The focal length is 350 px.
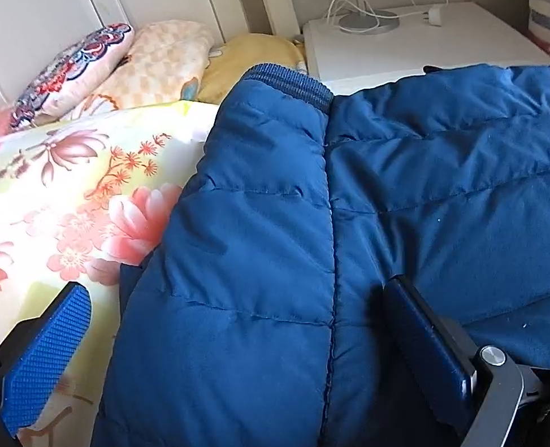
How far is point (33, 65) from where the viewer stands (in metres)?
0.845

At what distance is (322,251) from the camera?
0.134 m

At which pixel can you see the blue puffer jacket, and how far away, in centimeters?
(433, 243), 12.8 centimeters

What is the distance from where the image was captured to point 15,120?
0.609 meters

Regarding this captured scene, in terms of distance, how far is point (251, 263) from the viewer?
0.129 m

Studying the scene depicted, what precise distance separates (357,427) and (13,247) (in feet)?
0.695

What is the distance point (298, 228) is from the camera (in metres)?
0.138

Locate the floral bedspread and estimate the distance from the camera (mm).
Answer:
(9, 220), 186 mm

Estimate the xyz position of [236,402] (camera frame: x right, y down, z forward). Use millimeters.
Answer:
(-10, 56, 97)

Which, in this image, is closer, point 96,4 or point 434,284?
point 434,284

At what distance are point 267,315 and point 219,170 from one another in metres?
0.073

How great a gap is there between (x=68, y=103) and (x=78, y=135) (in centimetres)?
45.6

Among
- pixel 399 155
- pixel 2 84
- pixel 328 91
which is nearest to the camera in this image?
pixel 399 155

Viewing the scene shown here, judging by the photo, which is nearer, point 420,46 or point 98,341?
point 98,341

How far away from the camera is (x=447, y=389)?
7.4 centimetres

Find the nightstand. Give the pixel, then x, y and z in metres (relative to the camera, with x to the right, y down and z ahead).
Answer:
(416, 51), at (0.287, -0.327, 0.587)

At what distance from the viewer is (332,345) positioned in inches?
4.45

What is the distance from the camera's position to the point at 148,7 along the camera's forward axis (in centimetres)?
74.6

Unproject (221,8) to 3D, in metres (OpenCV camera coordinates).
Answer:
(-0.126, -0.545, 0.762)

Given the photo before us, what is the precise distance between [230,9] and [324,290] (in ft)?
2.834
